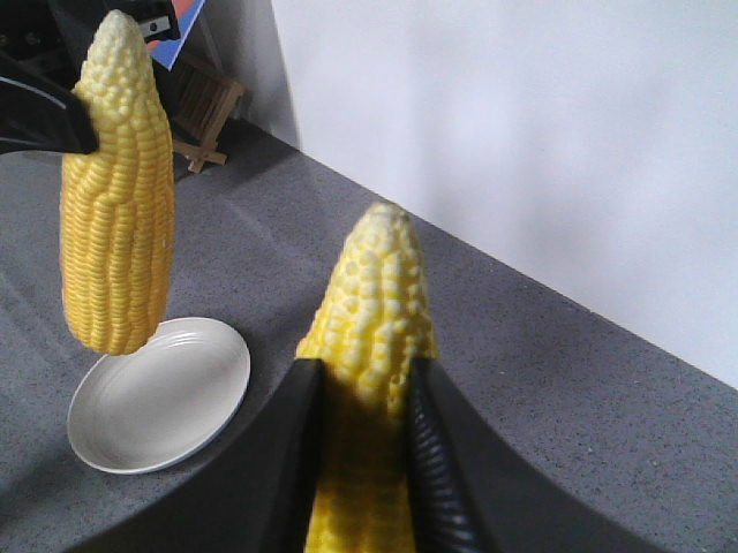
How far is the point at x=330, y=198 away from the point at x=560, y=536, in cm? 80.6 cm
Need to know if the point at x=438, y=441 is further from the camera than the point at x=560, y=536. Write 1 for yes and 0 for no. 1
Between the point at x=125, y=515 and the point at x=330, y=198, which is at greater depth? the point at x=330, y=198
What is the distance between the camera and the point at x=505, y=96, in cm? 57.1 cm
Could you estimate how far the point at x=284, y=300 is from the camera, in cm? 70.1 cm
What's the 3D distance the point at x=612, y=362 to the point at x=284, y=300, in cm? 37.4 cm
